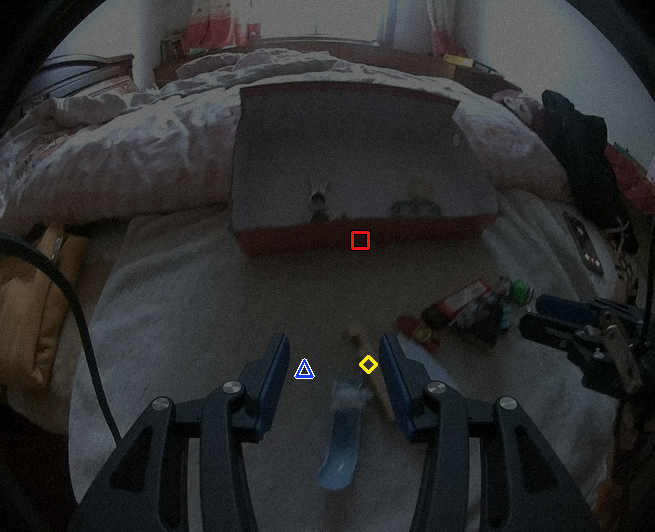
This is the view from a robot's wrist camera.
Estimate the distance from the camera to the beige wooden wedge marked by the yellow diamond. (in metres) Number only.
0.157
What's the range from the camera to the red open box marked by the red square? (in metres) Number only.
0.232
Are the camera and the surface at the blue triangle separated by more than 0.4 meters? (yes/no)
No
